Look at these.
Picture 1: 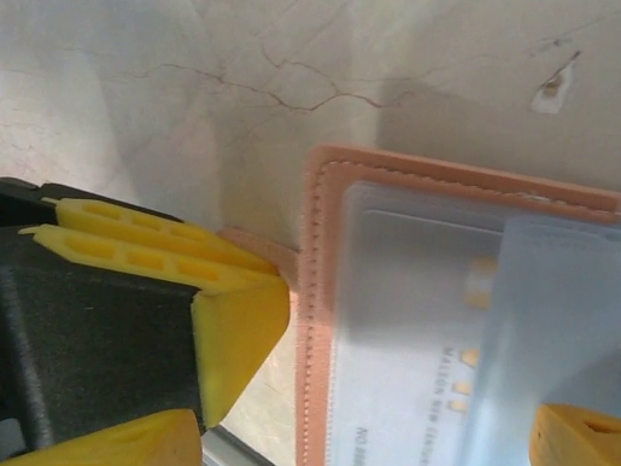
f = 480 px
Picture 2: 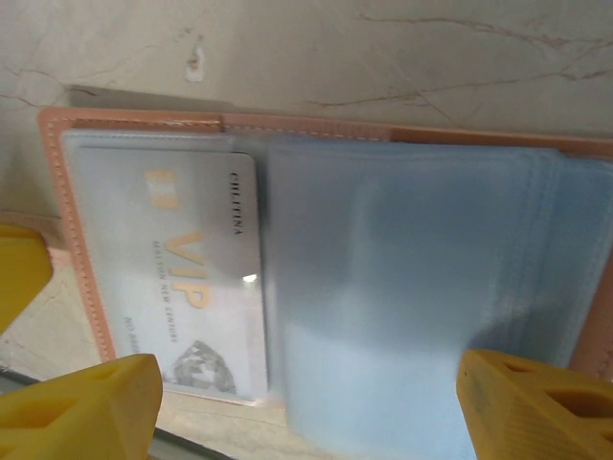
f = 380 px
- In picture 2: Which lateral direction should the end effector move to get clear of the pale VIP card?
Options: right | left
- right
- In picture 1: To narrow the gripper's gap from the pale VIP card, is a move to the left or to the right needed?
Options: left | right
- right
